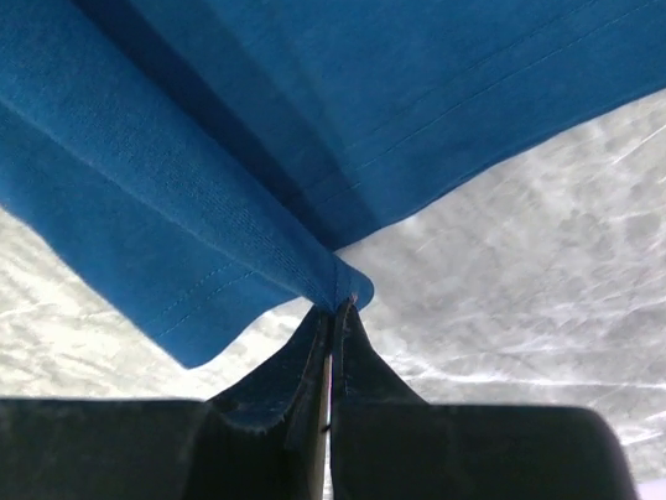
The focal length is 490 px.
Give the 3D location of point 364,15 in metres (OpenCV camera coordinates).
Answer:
(0.007, -0.055, 0.114)

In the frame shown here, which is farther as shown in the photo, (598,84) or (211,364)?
(211,364)

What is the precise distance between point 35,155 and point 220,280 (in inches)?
2.68

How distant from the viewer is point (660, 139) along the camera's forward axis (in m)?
0.14

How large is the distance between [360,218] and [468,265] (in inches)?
1.74

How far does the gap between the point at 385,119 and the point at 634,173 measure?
0.08m

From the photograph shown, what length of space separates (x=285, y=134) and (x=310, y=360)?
0.07 meters

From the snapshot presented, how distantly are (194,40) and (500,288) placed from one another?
0.423 ft

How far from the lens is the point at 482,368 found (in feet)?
0.68

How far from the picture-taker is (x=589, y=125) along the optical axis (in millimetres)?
134

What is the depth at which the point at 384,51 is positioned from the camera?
12.0 cm

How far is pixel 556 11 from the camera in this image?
11.3cm

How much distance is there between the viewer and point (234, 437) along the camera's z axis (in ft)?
0.14

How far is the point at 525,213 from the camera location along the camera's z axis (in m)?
0.15

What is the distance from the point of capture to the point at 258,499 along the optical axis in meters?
0.05

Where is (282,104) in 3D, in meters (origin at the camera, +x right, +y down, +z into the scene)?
(-0.013, -0.039, 0.131)

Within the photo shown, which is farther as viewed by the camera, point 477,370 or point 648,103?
point 477,370

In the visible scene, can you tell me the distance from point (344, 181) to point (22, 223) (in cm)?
10.5

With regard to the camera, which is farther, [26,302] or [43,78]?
[26,302]

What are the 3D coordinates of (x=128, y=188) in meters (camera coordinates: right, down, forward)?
(-0.057, -0.017, 0.137)

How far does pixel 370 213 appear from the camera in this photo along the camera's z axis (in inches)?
6.05

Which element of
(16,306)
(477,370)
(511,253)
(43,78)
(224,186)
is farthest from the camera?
(477,370)

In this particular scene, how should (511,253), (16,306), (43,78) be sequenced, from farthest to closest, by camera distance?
(16,306), (511,253), (43,78)
